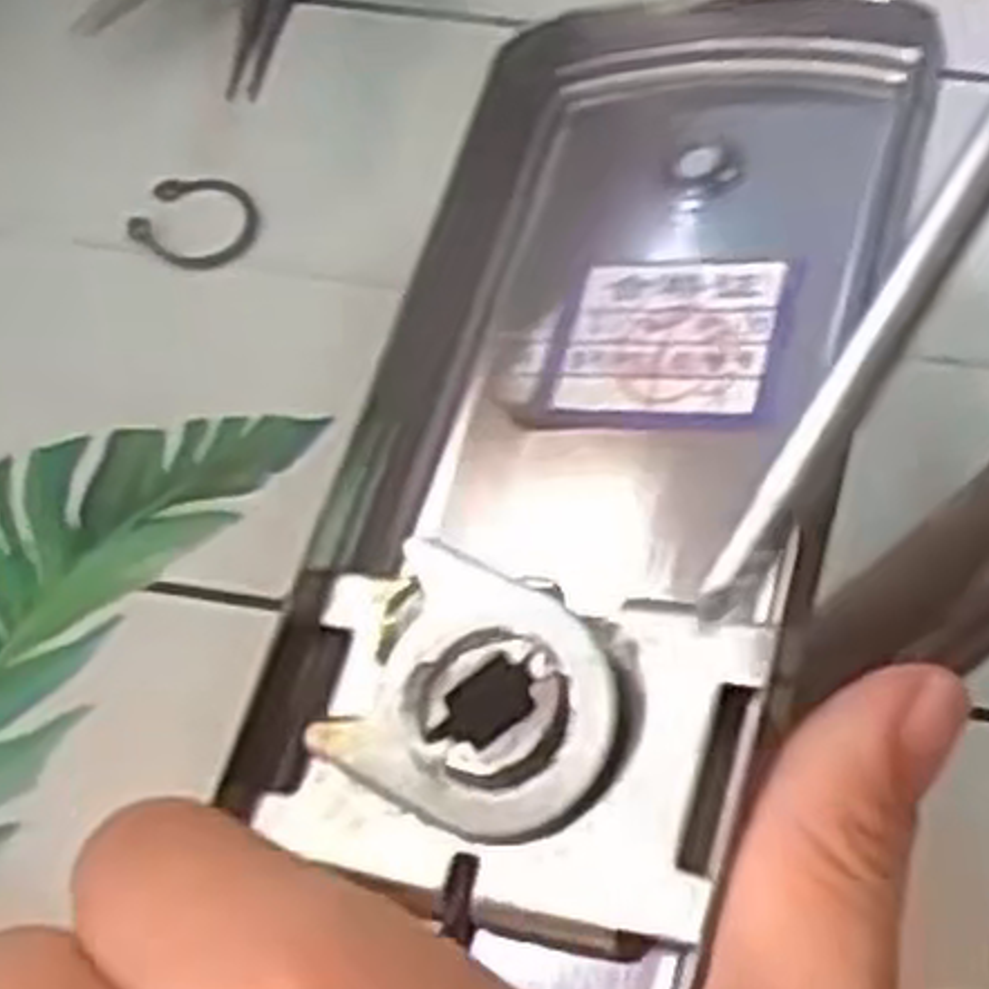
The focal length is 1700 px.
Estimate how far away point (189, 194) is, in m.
0.263
